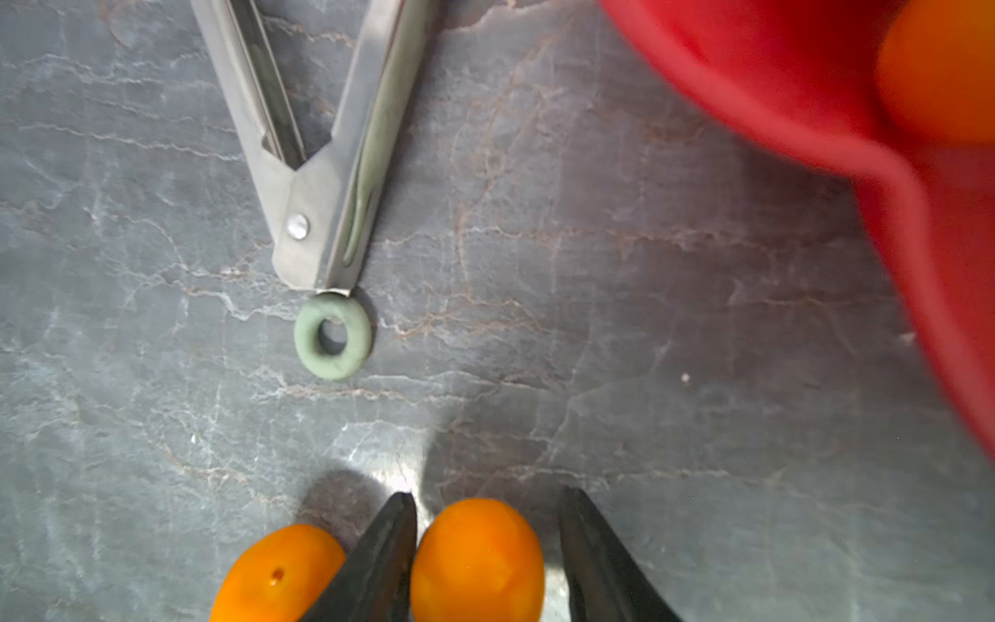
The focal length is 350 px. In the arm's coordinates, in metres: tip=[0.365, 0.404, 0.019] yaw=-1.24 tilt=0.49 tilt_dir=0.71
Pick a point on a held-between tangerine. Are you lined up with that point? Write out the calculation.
Held-between tangerine: pixel (478, 561)
Spot straight below the gripper: (482, 508)
Offset right in the picture ≈ 0.001 m
Offset up in the picture ≈ -0.003 m
Picture right, in the arm's axes = (cos(yaw), sin(yaw)) = (cos(-1.24), sin(-1.24)) = (0.325, -0.946)
Picture up, in the arm's axes = (-sin(yaw), cos(yaw)) = (0.946, 0.325)
Move = offset right * picture right + offset up * picture up = 0.001 * (0.325, -0.946) + (-0.003) * (0.946, 0.325) = (-0.003, -0.002) m
Goal = tip + move = (0.365, 0.404) + (-0.003, -0.002) = (0.362, 0.402) m
Length of the move = sqrt((-0.003)^2 + (-0.002)^2) = 0.004 m
Lined up (within 0.02 m)? 0.004 < 0.02, so yes
